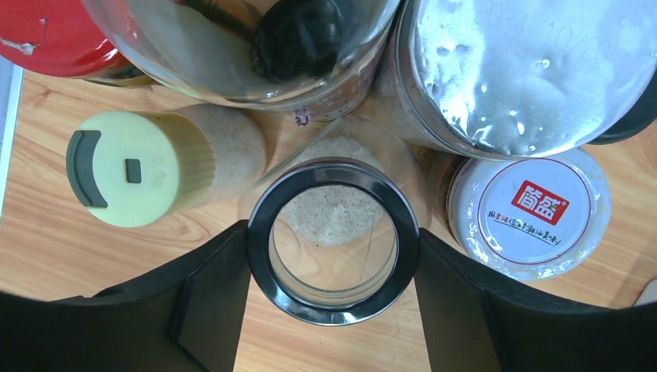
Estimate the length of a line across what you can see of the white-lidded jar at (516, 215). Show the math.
Real size: about 6.3 cm
Edges: (447, 219), (610, 211)
Size in pixels = sqrt((610 - 447)^2 + (219 - 211)^2) = 163 px
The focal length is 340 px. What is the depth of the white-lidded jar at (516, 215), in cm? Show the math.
Distance = focal length * real size / size in pixels = 340 * 6.3 / 163 = 13.1 cm
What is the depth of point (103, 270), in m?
0.256
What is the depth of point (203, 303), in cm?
9.0
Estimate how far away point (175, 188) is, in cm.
12.8
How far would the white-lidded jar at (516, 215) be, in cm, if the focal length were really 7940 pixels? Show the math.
Distance = focal length * real size / size in pixels = 7940 * 6.3 / 163 = 306.9 cm
